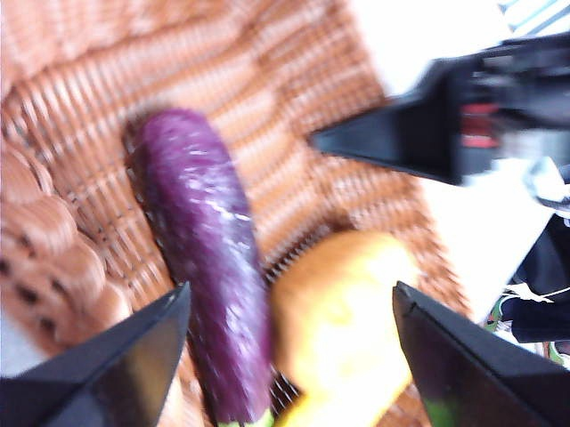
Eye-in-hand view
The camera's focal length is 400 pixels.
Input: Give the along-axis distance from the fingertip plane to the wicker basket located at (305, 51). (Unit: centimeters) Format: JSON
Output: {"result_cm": 13.4}
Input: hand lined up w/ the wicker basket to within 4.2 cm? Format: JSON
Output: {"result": false}
